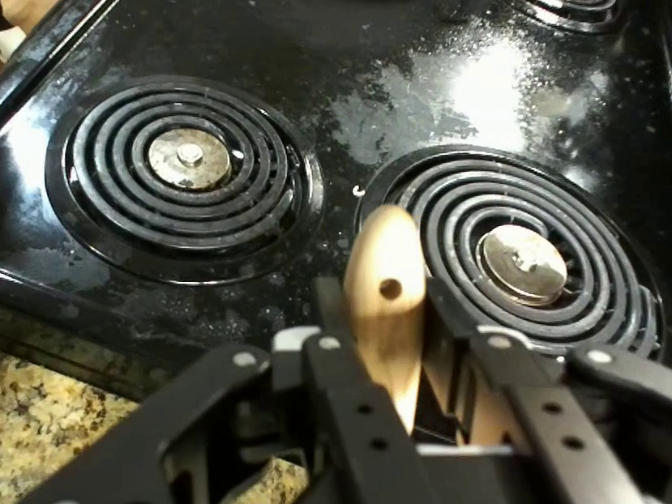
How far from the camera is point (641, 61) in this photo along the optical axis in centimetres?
65.5

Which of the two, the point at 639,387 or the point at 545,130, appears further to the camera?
the point at 545,130

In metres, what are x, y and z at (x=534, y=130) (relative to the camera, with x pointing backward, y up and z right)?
(-0.534, 0.105, 0.169)

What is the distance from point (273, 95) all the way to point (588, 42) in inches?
14.61

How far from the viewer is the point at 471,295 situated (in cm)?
38.4

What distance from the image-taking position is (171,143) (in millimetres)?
391

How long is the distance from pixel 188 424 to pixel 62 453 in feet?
0.858

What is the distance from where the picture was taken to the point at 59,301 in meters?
0.306

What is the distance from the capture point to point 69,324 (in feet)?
0.985

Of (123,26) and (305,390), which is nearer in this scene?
(305,390)

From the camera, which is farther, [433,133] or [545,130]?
[545,130]

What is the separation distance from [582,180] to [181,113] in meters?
0.326

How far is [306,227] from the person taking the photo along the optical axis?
39.3cm

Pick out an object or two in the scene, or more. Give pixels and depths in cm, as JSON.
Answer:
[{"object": "wooden spatula", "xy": [391, 247], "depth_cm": 16.3}]

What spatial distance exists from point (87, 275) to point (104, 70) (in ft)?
0.597

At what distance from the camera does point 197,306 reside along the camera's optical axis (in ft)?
1.101

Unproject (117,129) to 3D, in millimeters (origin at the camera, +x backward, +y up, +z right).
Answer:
(-388, 82, -146)

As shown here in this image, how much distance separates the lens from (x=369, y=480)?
0.080m
